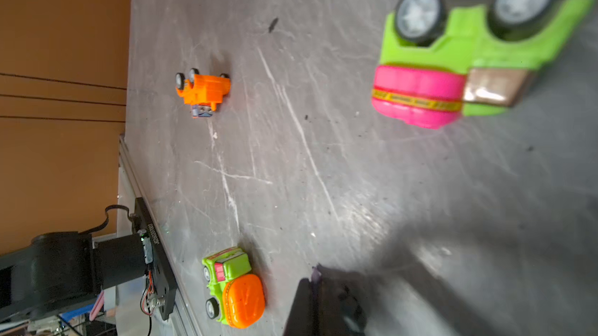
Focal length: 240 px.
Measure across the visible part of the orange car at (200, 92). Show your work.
Real size: about 4.4 cm
Edge pixels: (177, 92), (228, 92)
Size in pixels = 228 - 177 = 51 px
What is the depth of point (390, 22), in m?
0.08
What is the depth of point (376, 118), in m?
0.11
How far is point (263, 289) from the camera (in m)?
0.18
